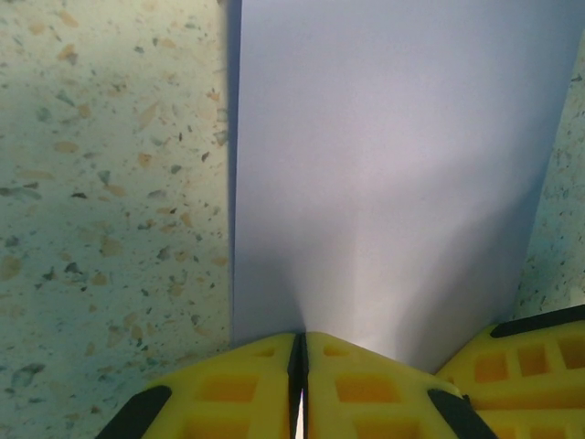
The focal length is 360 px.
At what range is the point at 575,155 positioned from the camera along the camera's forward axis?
123 millimetres

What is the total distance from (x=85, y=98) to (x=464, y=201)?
0.10 meters

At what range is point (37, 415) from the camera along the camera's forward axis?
71 millimetres

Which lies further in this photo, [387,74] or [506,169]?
[506,169]

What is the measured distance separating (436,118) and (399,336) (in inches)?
2.53

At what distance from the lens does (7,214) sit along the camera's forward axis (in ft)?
0.20

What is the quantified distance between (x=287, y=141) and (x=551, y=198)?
10.2 cm

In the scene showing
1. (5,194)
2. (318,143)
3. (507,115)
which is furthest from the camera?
(507,115)

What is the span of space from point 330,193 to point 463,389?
7.3cm

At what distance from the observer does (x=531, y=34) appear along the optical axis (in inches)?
3.98

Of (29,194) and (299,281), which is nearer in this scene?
(29,194)

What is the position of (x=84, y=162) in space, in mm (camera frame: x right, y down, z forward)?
(-38, -10, 64)

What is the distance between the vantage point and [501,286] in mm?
122

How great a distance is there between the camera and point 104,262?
6.9cm

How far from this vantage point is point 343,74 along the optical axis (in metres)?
0.08

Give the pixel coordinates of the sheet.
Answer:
[384,165]

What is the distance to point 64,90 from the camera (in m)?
0.06

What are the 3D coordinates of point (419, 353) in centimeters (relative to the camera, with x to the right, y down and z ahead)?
(4.0, 4.3, 11.3)
